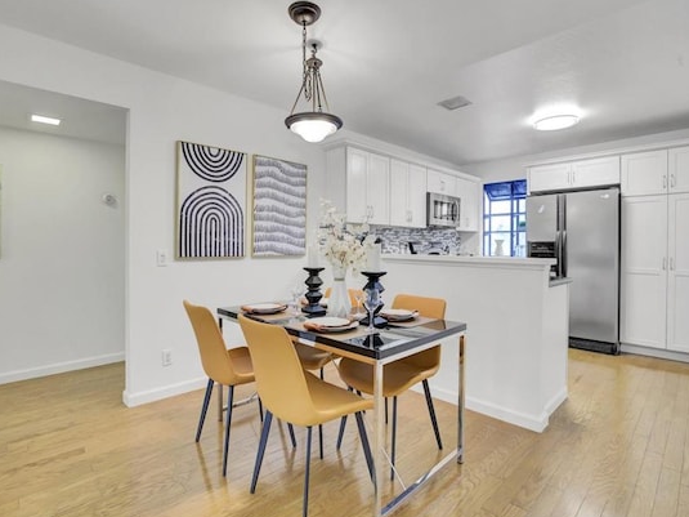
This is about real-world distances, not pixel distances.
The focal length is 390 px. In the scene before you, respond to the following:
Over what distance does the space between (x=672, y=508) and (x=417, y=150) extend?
4.55m

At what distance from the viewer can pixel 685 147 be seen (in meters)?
4.27

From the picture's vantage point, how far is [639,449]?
2.42 meters

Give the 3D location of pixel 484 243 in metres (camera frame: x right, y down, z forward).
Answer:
(2.29, -0.26, 6.57)

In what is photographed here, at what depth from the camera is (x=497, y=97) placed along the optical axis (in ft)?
11.9

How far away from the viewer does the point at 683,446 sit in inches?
96.8

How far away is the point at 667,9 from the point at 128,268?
3.82 meters

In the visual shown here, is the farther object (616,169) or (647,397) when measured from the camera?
(616,169)

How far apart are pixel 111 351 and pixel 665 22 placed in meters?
5.10

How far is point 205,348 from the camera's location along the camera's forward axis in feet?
7.24

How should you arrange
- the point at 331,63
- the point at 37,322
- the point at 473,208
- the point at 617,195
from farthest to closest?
the point at 473,208, the point at 617,195, the point at 37,322, the point at 331,63

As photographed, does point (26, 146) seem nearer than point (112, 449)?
No

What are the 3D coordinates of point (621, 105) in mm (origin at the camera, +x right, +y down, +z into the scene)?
(2607, -1451, 3834)

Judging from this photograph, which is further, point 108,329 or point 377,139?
point 377,139

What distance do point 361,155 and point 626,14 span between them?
2408 mm

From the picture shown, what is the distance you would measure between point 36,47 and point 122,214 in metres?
1.76

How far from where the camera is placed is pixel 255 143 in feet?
11.9

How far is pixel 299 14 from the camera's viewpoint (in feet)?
7.20

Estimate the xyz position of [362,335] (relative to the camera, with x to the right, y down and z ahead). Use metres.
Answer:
(0.08, 0.36, 1.83)

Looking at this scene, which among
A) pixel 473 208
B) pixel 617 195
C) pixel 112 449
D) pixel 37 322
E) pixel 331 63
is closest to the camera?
pixel 112 449

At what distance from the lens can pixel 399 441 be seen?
2.45 metres

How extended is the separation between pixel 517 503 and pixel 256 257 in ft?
8.74

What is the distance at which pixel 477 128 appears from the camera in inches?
178
